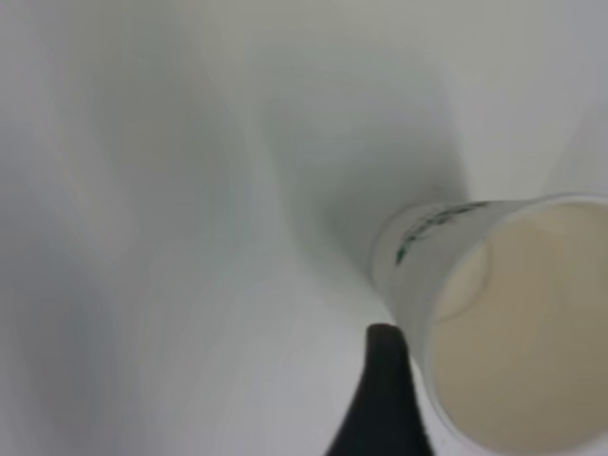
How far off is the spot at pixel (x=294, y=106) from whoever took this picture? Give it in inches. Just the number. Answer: 11.6
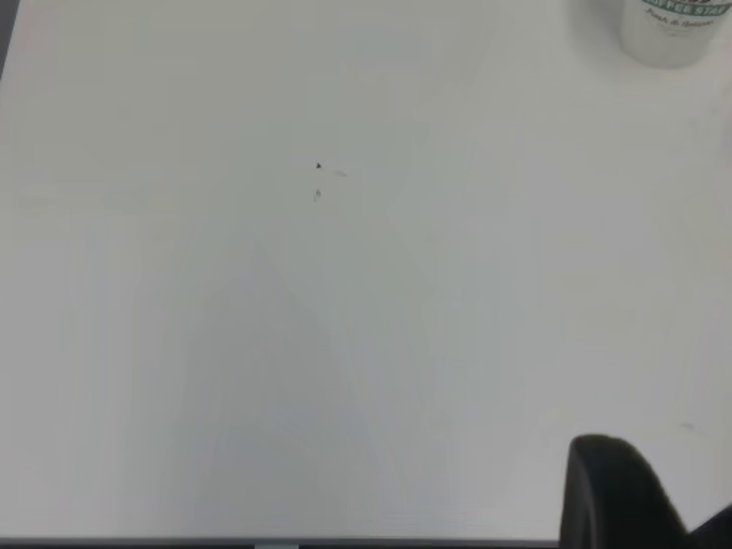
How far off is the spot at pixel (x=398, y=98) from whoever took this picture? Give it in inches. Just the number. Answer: 24.0
